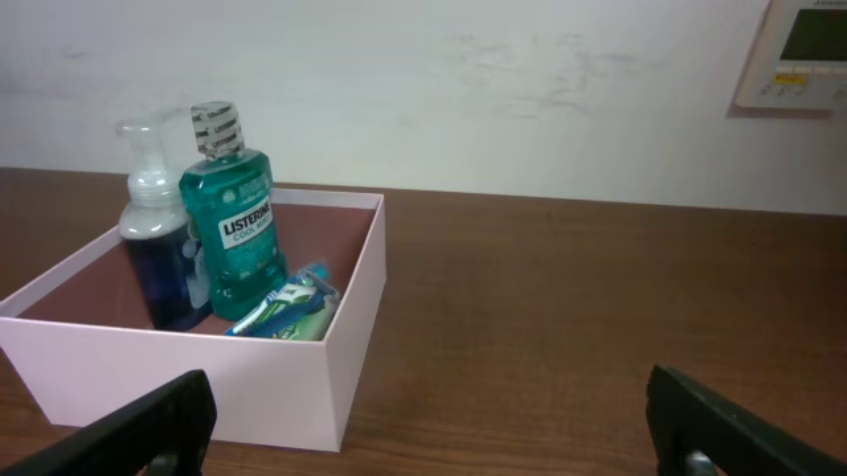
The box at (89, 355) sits 9.2 inches from the gripper's fingertips.
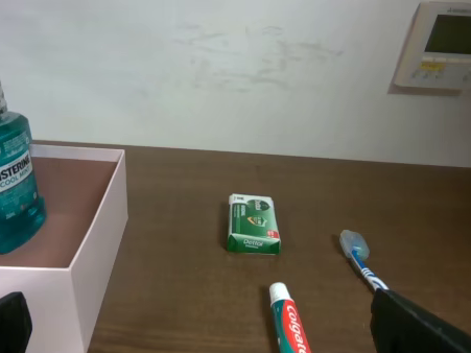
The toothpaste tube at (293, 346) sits 7.8 inches from the gripper's fingertips.
